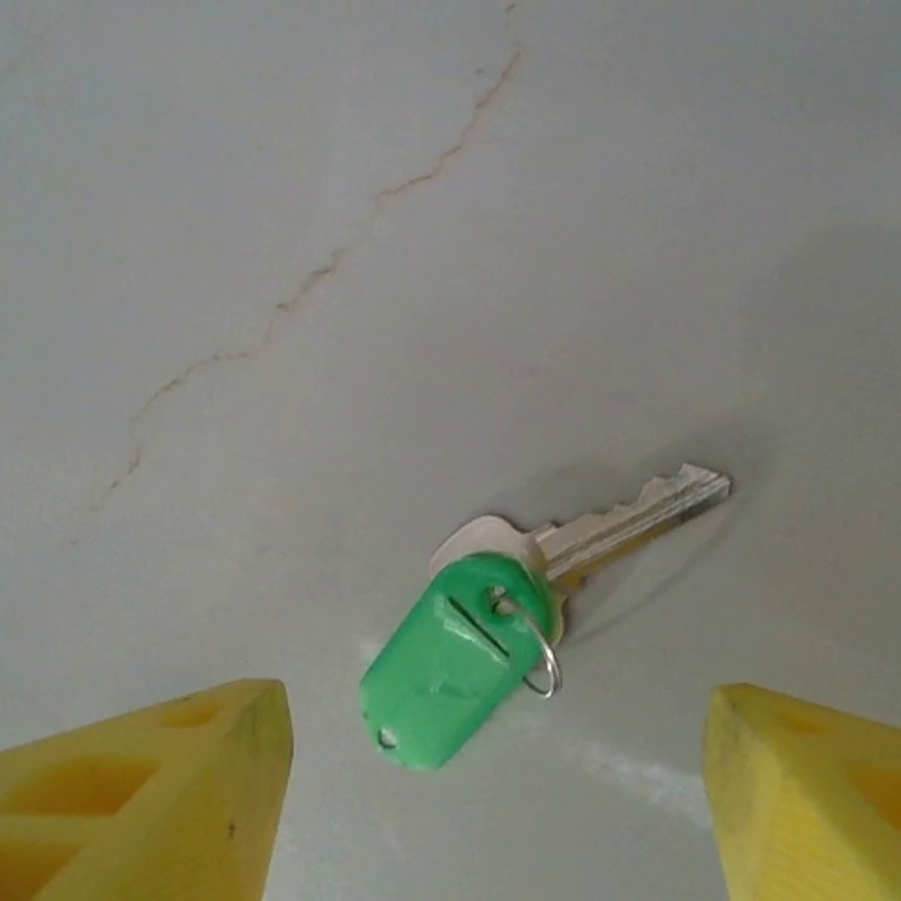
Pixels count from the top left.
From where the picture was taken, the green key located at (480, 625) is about 122 millimeters away.
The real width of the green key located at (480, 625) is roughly 22 millimeters.
